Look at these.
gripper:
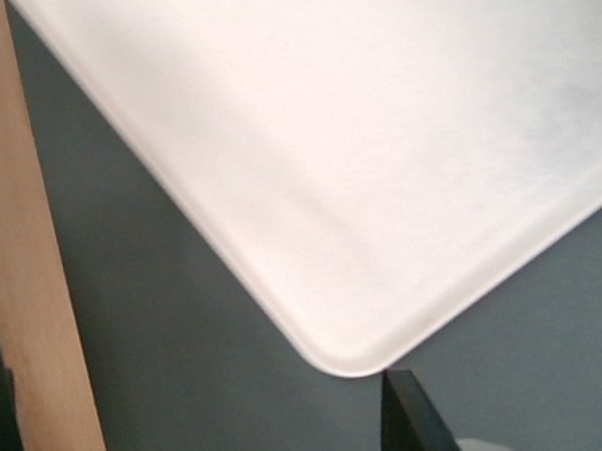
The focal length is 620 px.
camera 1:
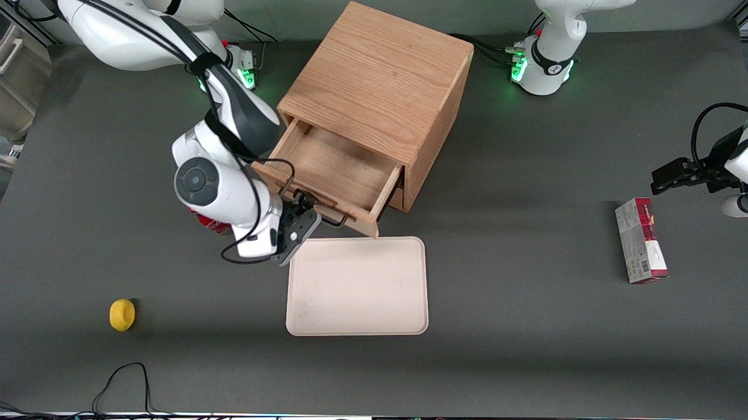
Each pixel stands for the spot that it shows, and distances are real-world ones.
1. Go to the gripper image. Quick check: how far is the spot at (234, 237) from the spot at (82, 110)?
approximately 0.126 m
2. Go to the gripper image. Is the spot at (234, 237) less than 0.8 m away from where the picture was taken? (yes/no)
yes
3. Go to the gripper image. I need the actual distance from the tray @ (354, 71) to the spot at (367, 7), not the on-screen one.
approximately 0.038 m
